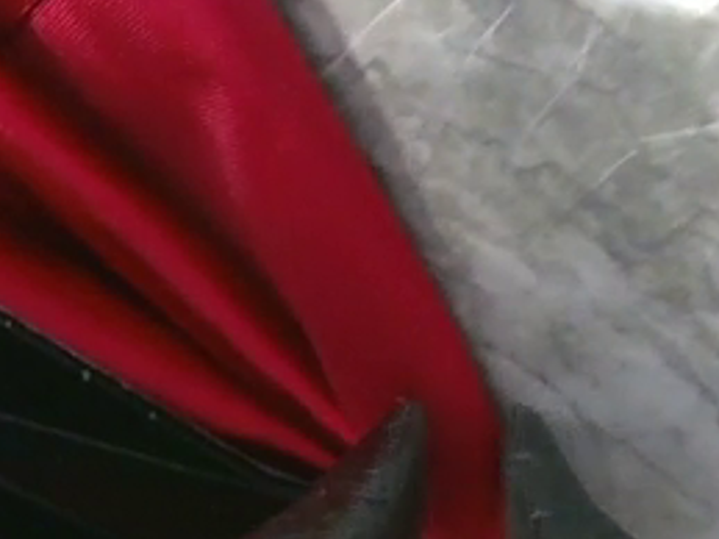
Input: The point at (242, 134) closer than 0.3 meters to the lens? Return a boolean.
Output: True
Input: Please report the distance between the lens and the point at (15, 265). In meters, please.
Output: 0.162 meters
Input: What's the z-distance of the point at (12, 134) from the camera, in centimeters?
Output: 15.7 centimeters
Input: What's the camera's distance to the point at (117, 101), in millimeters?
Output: 155 millimeters
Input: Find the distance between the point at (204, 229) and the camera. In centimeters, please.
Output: 15.8 centimeters
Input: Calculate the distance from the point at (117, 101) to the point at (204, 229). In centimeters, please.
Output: 2.1 centimeters
